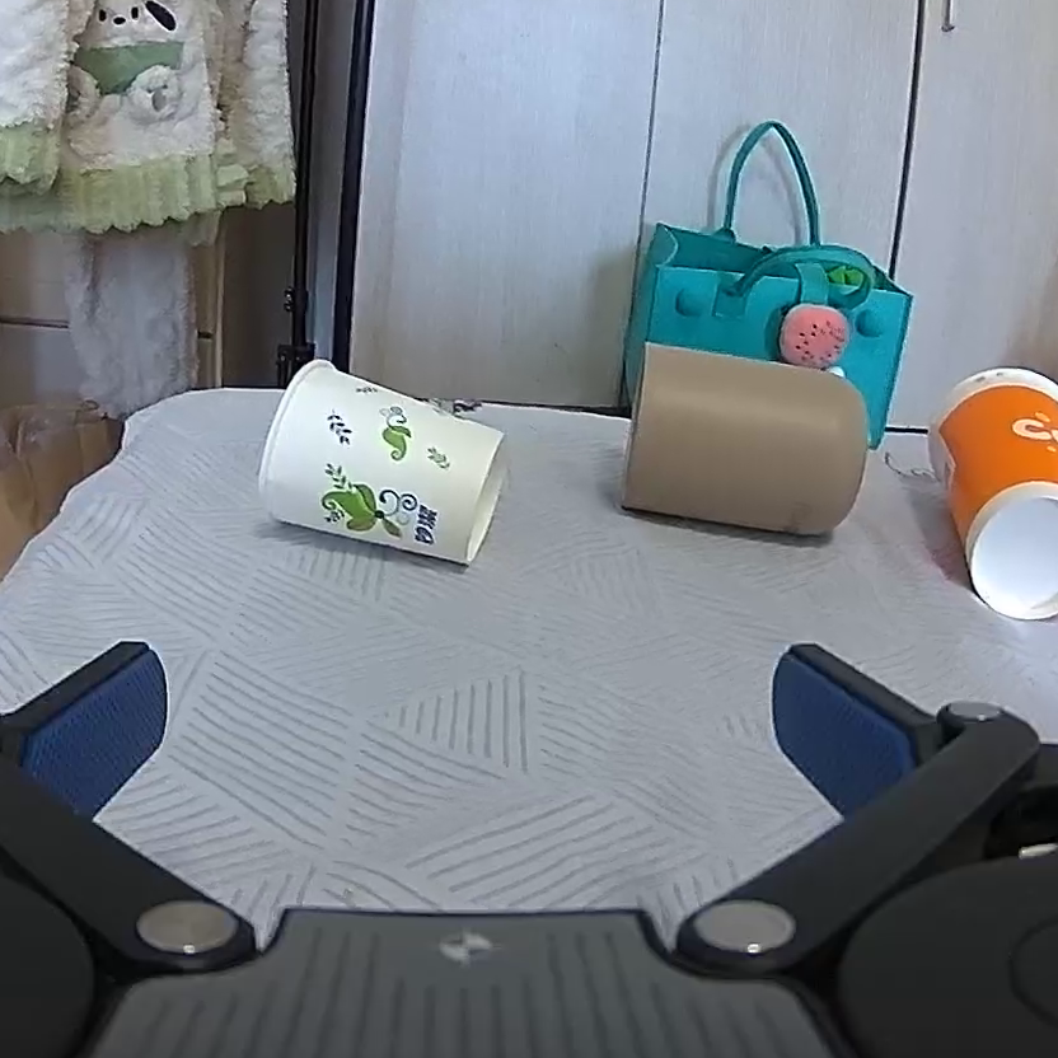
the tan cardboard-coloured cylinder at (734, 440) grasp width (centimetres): 7.1
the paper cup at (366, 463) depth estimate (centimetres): 33.5
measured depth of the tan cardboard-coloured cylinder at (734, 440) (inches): 15.0
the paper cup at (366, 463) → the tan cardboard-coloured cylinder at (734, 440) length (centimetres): 15.3
